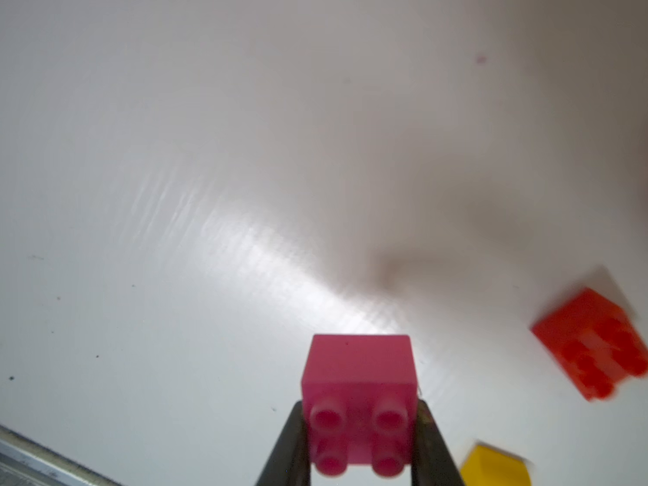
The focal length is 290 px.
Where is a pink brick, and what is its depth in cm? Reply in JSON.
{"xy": [360, 375], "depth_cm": 9.2}
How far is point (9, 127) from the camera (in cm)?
11.0
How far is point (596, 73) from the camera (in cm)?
10.8
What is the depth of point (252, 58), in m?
0.105
